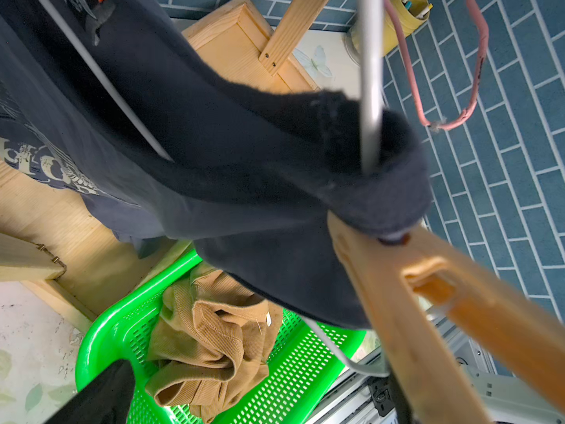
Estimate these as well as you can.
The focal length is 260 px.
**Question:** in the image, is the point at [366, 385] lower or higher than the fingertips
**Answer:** The point at [366, 385] is lower in the image.

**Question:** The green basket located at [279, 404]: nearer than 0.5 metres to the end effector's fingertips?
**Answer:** yes

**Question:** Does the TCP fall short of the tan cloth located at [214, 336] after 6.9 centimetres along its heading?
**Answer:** yes

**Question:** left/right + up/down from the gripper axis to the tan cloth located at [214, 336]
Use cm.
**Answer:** It's 5.6 centimetres to the left and 18.9 centimetres down.

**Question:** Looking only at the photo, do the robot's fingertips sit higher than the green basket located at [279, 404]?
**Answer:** Yes.

